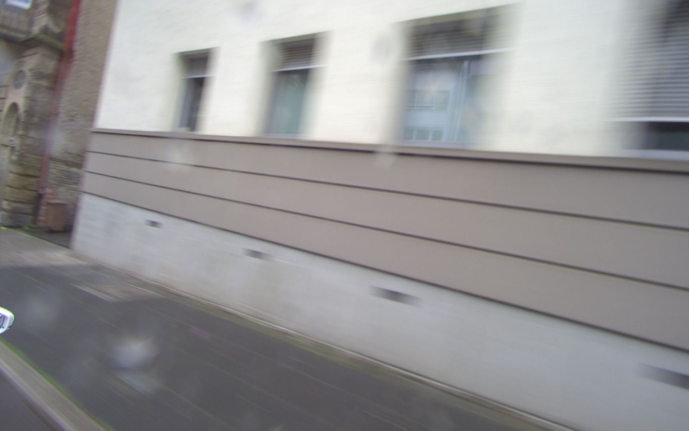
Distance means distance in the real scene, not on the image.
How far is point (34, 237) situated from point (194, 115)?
6181 millimetres

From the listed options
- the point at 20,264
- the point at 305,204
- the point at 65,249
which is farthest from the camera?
the point at 65,249

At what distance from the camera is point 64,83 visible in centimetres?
1071

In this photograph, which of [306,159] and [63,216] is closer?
[306,159]

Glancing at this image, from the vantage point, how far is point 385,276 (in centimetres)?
384

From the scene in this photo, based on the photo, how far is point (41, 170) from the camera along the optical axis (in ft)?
32.6

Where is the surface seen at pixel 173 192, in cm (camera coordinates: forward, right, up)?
(589, -287, 53)

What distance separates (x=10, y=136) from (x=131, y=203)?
8.66m

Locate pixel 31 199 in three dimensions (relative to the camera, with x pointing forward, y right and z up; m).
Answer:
(10.38, -9.23, 0.71)

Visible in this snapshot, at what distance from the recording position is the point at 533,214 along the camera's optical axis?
10.3 feet

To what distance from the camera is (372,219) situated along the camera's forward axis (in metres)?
3.98

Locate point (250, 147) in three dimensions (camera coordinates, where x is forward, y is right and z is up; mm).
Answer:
(5047, -1359, 1071)

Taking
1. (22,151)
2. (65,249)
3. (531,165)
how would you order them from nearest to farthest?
(531,165) → (65,249) → (22,151)

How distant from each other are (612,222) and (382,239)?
6.66 ft

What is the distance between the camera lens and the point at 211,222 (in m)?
5.32

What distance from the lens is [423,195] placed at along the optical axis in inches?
146

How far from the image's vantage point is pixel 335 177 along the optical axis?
4.28 m

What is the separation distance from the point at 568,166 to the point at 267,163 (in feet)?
11.5

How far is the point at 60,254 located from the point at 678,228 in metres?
9.83

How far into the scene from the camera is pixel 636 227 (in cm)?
279

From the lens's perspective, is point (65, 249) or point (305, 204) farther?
point (65, 249)

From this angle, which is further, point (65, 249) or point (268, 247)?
point (65, 249)

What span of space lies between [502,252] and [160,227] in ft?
17.7
